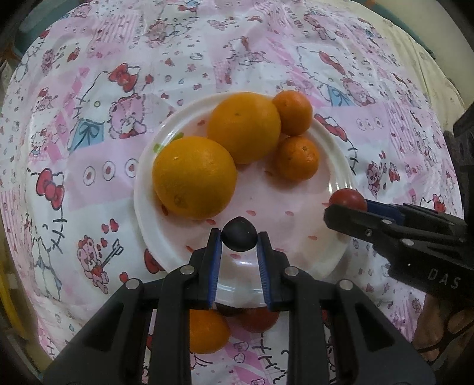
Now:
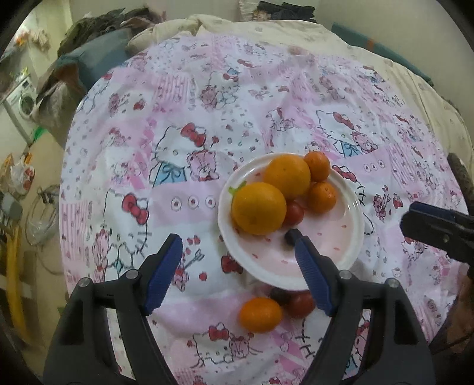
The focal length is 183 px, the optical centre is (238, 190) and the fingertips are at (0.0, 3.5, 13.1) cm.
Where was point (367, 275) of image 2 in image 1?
[352, 273]
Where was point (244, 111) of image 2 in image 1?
[195, 41]
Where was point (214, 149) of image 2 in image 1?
[145, 92]
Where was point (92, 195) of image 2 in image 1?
[20, 177]
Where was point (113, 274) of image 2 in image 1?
[39, 274]
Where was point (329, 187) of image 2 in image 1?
[309, 145]
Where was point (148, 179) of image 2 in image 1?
[66, 145]
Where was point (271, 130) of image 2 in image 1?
[229, 62]
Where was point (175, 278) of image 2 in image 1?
[95, 279]
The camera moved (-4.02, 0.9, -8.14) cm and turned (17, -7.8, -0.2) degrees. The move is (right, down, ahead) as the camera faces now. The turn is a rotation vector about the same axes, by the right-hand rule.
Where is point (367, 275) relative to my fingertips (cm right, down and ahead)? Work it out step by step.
Match in image 1: (352, 273)
Lens distortion: large, but it has little effect on this depth
With the camera's turn undone = (352, 273) rotated by (-17, 7.8, 0.2) degrees = (423, 369)
Parallax in y = 369 − 275 = 94 px
Pixels from centre = 369 − 190 = 179 px
Depth = (focal length × move down − pixels from centre × move ahead) / parallax = (183 × 0.9 − 179 × (-8.14)) / 94 = (164.7 − (-1457.06)) / 94 = 1621.76 / 94 = 17.3 cm
Right of the camera ≈ 16.8 cm
Down from the camera ≈ 11.1 cm
From the fingertips = (right, down, depth) − fingertips = (16.8, 11.1, 17.3) − (0.0, 3.5, 13.1) = (16.8, 7.6, 4.2) cm
Would the fingertips close on that exact spot? no
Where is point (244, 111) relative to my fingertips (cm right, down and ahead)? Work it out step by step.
Match in image 1: (195, 41)
Lens distortion: too large to triangulate
Estimated depth ≈ 32.5 cm
Right of the camera ≈ 1.2 cm
Down from the camera ≈ -15.0 cm
From the fingertips = (right, down, depth) − fingertips = (1.2, -15.0, 32.5) − (0.0, 3.5, 13.1) = (1.2, -18.5, 19.4) cm
Would the fingertips close on that exact spot? no
